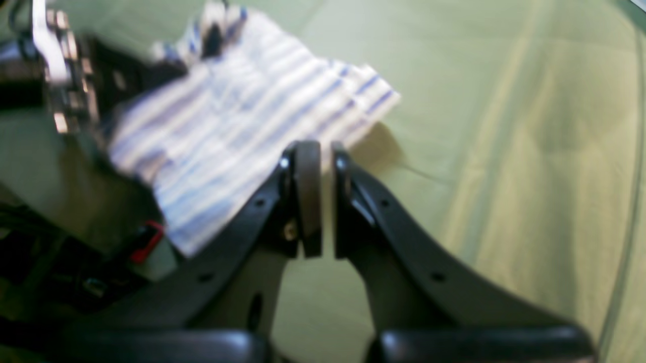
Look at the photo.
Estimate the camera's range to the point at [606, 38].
30.6 cm
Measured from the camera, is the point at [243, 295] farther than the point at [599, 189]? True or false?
False
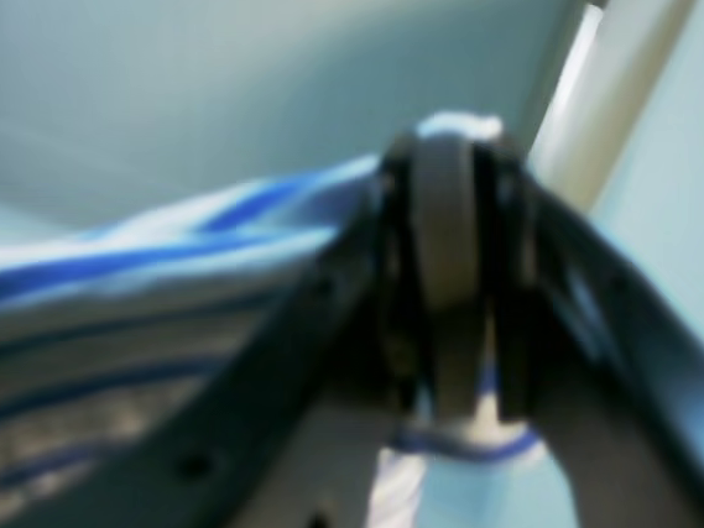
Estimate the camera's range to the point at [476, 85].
43.4 cm
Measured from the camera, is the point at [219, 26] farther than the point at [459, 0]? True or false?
True
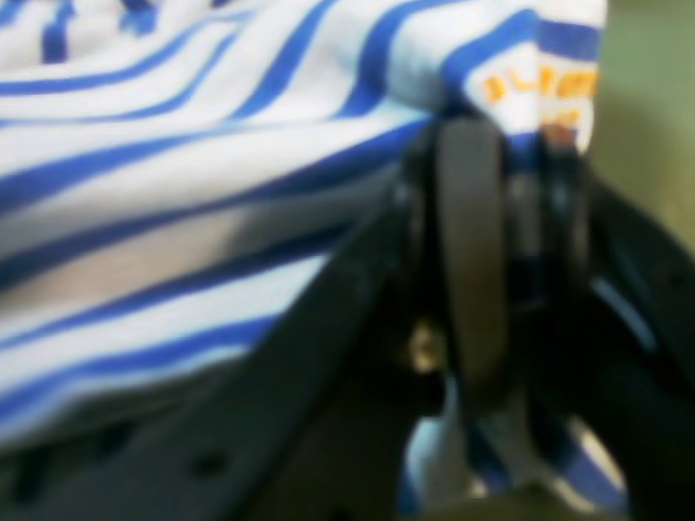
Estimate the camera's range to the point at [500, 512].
16.4 cm
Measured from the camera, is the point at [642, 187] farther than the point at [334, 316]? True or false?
True
